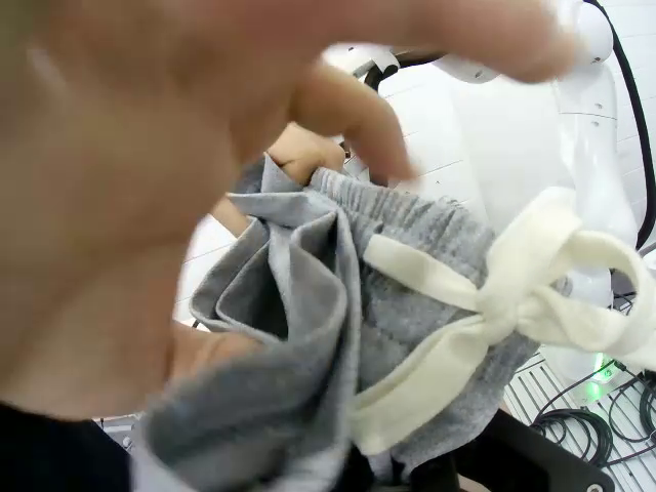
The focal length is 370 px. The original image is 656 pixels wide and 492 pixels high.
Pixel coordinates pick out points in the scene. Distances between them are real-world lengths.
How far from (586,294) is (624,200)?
19.2 cm

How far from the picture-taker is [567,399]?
0.592 metres

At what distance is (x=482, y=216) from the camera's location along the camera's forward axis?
1.620 metres

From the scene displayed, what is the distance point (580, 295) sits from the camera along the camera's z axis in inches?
22.04

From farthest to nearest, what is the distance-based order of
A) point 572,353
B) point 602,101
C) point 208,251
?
point 208,251
point 572,353
point 602,101

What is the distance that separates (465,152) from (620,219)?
1.166 m

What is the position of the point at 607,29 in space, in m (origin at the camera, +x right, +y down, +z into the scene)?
(0.469, -0.368, 0.404)

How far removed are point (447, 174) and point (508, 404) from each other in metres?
1.130

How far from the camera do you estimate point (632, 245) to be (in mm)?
432

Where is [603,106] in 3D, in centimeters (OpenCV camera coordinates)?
(48.7, -25.3, 48.5)

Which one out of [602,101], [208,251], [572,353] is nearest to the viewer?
[602,101]

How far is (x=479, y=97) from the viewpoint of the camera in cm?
143.1

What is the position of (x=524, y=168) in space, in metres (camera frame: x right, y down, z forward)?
(0.919, -0.378, 1.521)

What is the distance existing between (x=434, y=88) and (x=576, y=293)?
116.0 cm

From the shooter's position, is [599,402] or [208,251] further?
[208,251]

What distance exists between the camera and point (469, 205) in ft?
5.270

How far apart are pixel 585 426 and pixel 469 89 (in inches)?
54.23

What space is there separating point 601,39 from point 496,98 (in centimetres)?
110.8

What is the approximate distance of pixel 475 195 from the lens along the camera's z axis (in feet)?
5.207

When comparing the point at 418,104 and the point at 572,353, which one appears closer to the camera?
the point at 572,353

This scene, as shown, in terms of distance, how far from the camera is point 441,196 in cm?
160.5

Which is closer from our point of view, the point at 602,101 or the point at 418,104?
the point at 602,101

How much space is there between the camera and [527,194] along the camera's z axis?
5.120ft
